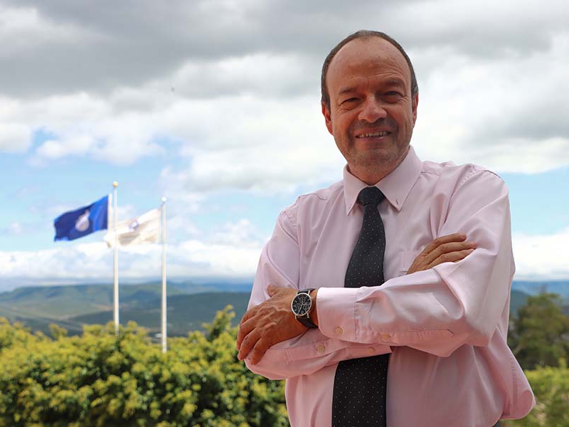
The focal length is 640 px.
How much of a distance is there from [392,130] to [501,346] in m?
0.80

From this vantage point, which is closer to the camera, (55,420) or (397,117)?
(397,117)

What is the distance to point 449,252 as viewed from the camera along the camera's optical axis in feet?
6.48

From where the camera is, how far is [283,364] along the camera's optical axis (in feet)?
6.98

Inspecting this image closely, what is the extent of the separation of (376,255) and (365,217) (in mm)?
171

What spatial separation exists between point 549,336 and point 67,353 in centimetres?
2328

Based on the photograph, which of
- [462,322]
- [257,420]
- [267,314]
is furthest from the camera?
[257,420]

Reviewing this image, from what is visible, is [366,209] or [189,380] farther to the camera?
[189,380]

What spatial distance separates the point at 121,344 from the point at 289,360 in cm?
586

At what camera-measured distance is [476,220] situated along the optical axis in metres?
2.03

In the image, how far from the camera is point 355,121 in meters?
2.22

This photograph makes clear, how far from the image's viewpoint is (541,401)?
6492 millimetres

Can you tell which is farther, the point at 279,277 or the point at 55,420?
the point at 55,420

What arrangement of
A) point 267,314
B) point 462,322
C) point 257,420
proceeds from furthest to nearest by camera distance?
point 257,420
point 267,314
point 462,322

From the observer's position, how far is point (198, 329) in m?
8.37

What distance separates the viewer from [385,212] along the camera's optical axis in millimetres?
2281

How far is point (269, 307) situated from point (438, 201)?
0.68 meters

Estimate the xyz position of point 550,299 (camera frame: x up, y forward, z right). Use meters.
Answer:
(-3.76, 27.95, 11.57)

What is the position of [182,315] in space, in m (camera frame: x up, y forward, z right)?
(-3.05, 19.08, -3.05)

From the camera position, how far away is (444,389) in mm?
1963

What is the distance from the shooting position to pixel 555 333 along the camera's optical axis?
26382mm

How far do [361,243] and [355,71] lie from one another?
1.95 feet

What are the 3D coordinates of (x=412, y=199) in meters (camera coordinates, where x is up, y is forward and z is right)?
(0.05, 2.27, 0.45)
